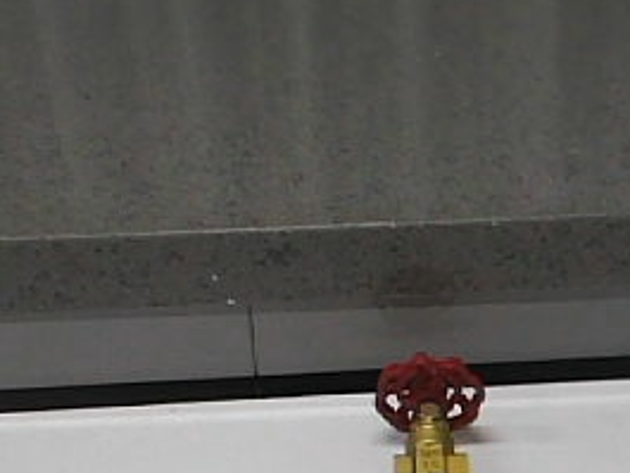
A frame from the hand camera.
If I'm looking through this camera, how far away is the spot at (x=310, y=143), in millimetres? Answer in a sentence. The spot at (x=310, y=143) sits about 659 millimeters away.
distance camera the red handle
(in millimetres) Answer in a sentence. The camera is 539 millimeters from the red handle.
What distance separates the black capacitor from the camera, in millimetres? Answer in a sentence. I can't answer that: there isn't a black capacitor in the photo.
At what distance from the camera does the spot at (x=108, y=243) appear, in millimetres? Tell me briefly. Roughly 565 millimeters from the viewpoint.
